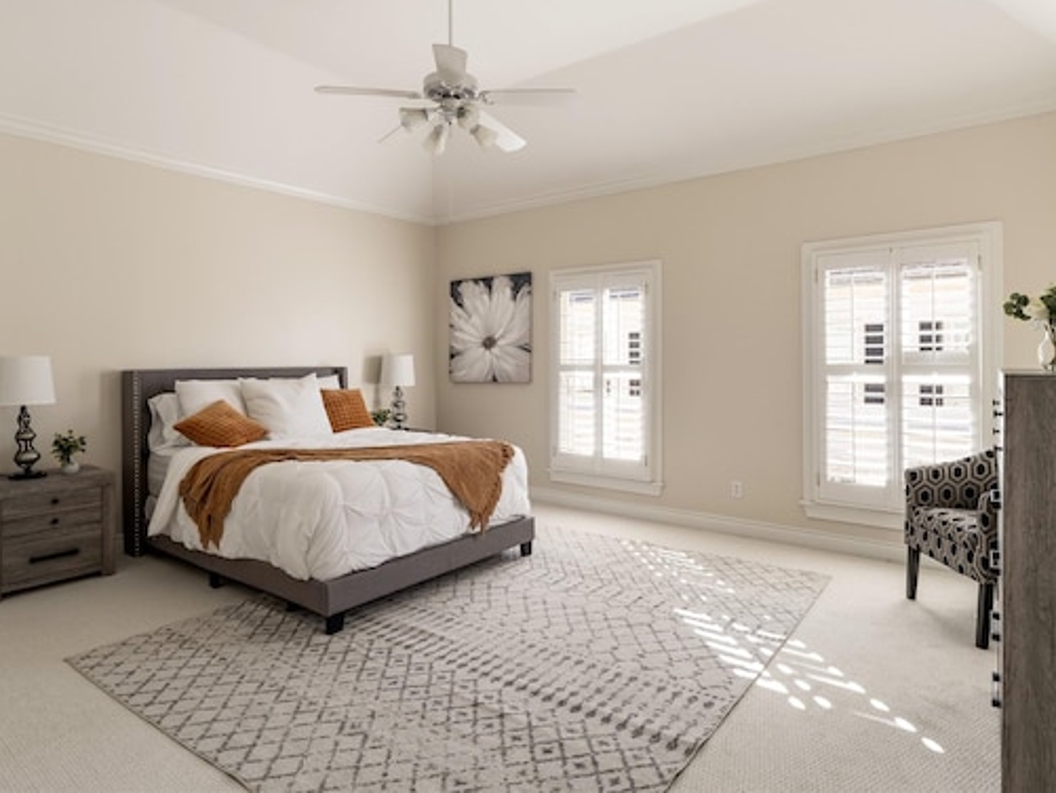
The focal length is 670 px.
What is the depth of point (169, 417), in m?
4.504
